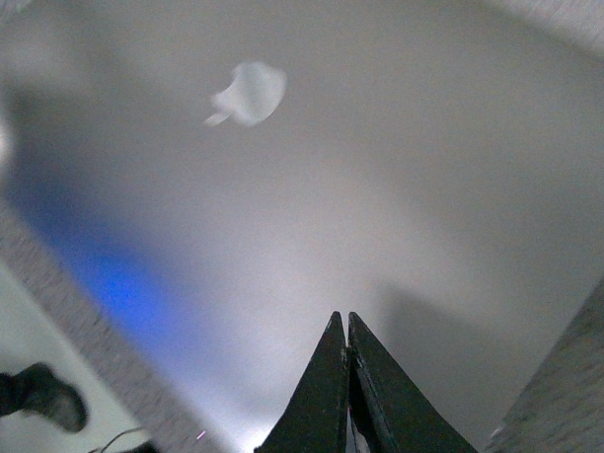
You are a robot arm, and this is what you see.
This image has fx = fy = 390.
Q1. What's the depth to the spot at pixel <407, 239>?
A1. Approximately 14.7 centimetres

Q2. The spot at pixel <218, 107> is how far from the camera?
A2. Approximately 19.1 centimetres

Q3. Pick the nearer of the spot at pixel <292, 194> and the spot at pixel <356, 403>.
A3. The spot at pixel <356, 403>

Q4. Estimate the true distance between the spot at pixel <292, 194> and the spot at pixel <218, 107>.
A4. Approximately 6.4 centimetres

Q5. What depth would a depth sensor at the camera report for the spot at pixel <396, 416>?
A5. Approximately 6.5 centimetres

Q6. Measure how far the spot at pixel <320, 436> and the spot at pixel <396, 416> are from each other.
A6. Approximately 1.4 centimetres

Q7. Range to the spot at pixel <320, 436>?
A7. Approximately 6.0 centimetres

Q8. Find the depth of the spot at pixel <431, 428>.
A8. Approximately 6.3 centimetres

